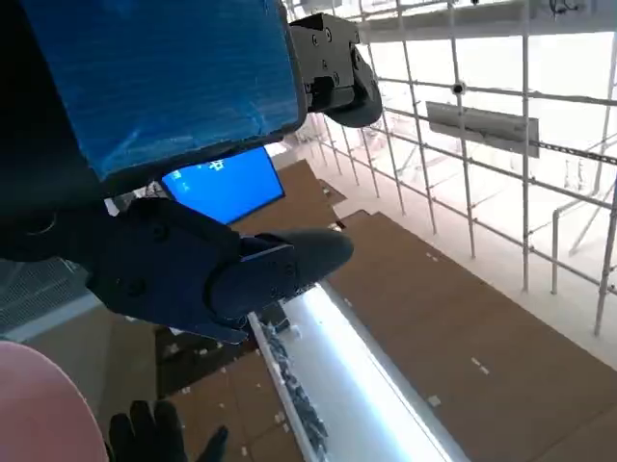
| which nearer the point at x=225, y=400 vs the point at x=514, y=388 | The point at x=514, y=388 |
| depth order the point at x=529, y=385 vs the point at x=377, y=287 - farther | The point at x=377, y=287 |
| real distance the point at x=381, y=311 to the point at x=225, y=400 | 4.0 feet |
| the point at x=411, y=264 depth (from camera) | 9.9 feet |
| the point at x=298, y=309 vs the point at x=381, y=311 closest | The point at x=381, y=311 |
